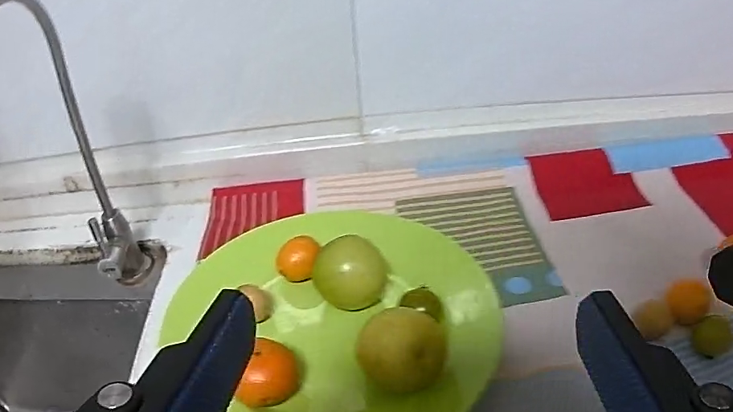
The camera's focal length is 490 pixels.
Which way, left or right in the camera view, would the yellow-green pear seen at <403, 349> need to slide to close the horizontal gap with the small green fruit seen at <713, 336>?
right

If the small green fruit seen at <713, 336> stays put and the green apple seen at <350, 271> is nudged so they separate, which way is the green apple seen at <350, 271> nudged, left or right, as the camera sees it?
left

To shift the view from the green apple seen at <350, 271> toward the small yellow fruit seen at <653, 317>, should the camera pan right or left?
right

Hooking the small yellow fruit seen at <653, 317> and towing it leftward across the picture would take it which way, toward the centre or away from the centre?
toward the centre

